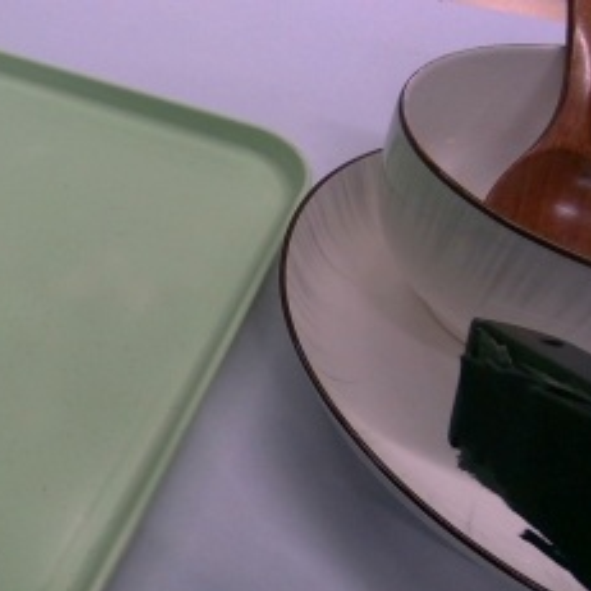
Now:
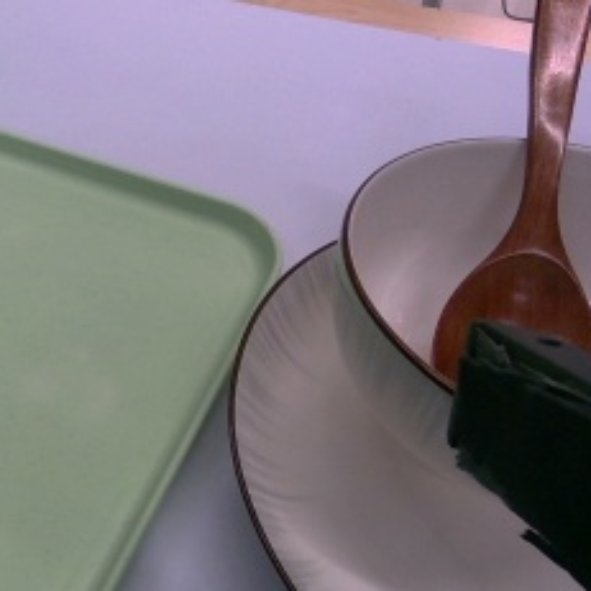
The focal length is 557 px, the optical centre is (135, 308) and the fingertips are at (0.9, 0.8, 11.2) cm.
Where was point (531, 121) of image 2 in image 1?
[570, 29]
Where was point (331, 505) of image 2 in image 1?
[382, 386]
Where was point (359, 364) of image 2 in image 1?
[416, 235]
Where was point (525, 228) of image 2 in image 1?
[566, 125]
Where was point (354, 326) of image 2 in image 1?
[416, 198]
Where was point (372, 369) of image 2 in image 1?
[433, 235]
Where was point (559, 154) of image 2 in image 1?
out of view
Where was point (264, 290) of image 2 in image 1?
[298, 200]
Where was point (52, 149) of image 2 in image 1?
[72, 74]
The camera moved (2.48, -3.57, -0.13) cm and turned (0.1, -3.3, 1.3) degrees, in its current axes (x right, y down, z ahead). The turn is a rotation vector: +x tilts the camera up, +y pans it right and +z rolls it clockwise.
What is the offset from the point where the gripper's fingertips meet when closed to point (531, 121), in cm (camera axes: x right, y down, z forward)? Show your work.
In image 1: (570, 29)
Lens distortion: small
Corrected for the turn = (570, 29) rotated by (-0.1, 3.3, -1.3) degrees = (617, 6)
Shift in y = 6 - 121 = -115 px
Pixels from centre = 6 - 308 = -302 px
Depth = (focal length × move down - pixels from centre × move ahead) / shift = (557 × (-3.57) - (-302) × (-0.13)) / (-115) = (-1988.49 - 39.26) / (-115) = -2027.75 / (-115) = 17.6 cm
Right of the camera = (x - centre x) × depth / focal length = (531 - 135) × 17.6 / 557 = 12.5 cm
Down from the camera = (y - centre y) × depth / focal length = (121 - 308) × 17.6 / 557 = -5.9 cm
From the fingertips = (right, down, depth) - fingertips = (12.5, -5.9, 17.6) - (0.9, 0.8, 11.2) = (11.6, -6.7, 6.4) cm
Between the fingers? no
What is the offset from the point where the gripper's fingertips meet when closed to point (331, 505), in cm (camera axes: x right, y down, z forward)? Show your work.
In image 1: (382, 386)
Lens distortion: small
Corrected for the turn = (382, 386) rotated by (-0.1, 3.3, -1.3) degrees = (423, 383)
Shift in y = 383 - 505 = -122 px
Pixels from centre = 383 - 308 = 75 px
Depth = (focal length × move down - pixels from centre × move ahead) / shift = (557 × (-3.57) - 75 × (-0.13)) / (-122) = (-1988.49 - (-9.75)) / (-122) = -1978.74 / (-122) = 16.2 cm
Right of the camera = (x - centre x) × depth / focal length = (331 - 135) × 16.2 / 557 = 5.7 cm
Down from the camera = (y - centre y) × depth / focal length = (505 - 308) × 16.2 / 557 = 5.7 cm
From the fingertips = (right, down, depth) - fingertips = (5.7, 5.7, 16.2) - (0.9, 0.8, 11.2) = (4.8, 4.9, 5.0) cm
Between the fingers? no
